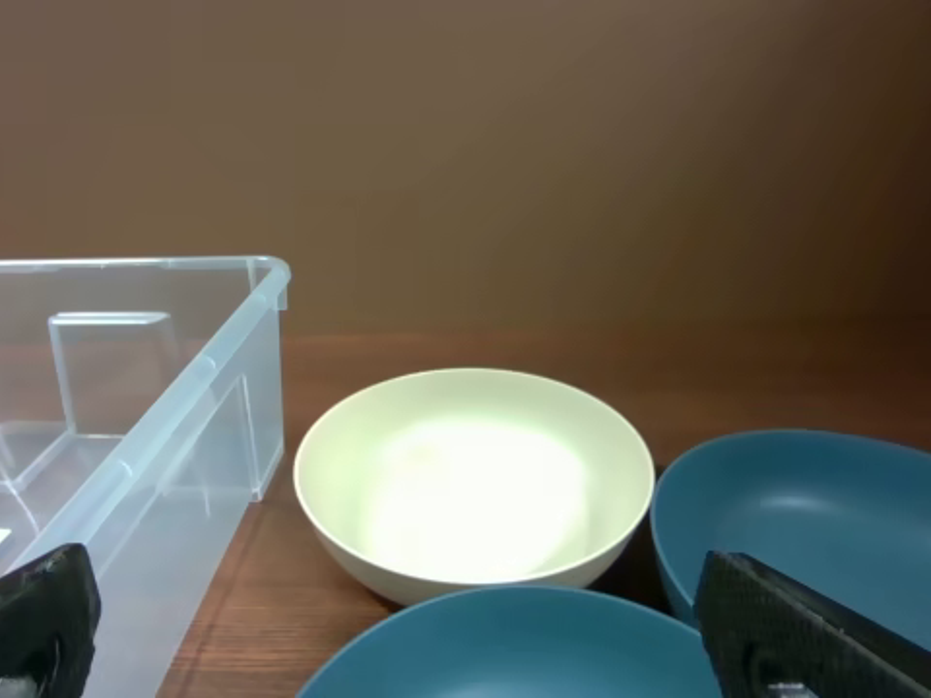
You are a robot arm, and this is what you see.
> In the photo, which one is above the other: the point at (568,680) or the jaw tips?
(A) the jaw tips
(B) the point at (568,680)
A
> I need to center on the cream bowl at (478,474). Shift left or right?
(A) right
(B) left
A
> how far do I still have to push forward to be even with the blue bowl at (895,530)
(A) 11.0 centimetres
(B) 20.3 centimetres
B
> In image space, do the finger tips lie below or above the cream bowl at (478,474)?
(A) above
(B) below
B
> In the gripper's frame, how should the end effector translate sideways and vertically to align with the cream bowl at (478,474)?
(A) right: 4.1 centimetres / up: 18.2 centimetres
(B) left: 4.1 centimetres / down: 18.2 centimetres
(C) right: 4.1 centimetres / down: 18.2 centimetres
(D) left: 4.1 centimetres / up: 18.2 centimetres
C
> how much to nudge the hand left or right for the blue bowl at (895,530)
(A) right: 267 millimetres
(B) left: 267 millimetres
A
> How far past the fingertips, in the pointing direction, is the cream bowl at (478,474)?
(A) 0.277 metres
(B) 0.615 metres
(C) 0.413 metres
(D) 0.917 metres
A
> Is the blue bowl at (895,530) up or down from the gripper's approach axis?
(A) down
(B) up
A
